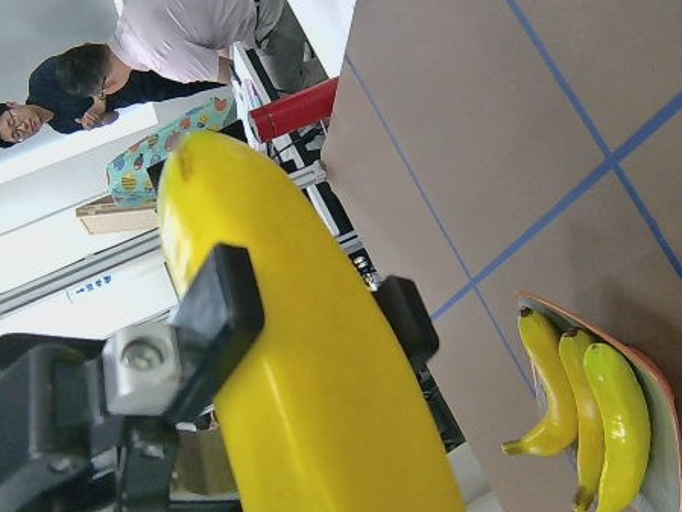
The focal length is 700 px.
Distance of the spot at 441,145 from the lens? 91.1 cm
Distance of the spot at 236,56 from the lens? 231.6 cm
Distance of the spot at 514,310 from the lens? 91.5 cm
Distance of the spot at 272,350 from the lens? 13.8 cm
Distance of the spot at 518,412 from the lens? 104.3 cm
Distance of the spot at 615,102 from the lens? 58.2 cm
